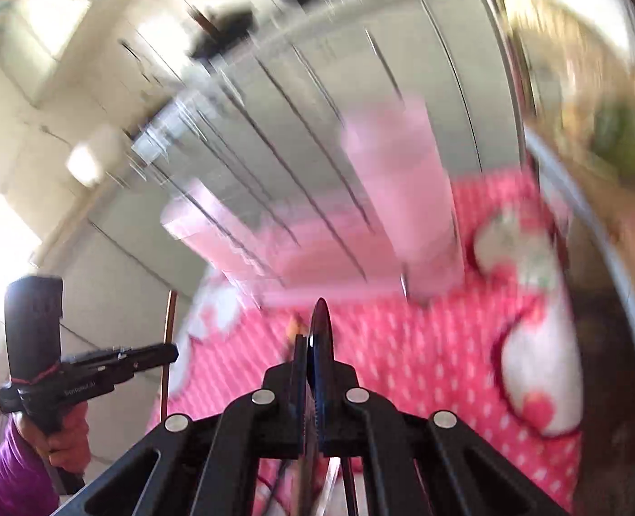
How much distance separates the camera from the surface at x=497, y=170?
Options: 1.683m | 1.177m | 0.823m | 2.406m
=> 0.823m
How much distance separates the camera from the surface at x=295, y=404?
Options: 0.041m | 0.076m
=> 0.076m
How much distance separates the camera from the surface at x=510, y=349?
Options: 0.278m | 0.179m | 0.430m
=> 0.179m
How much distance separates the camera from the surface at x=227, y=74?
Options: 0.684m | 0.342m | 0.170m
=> 0.684m
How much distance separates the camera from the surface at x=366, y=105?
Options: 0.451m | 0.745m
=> 0.745m
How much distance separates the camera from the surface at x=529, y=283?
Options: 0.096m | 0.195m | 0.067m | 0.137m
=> 0.195m
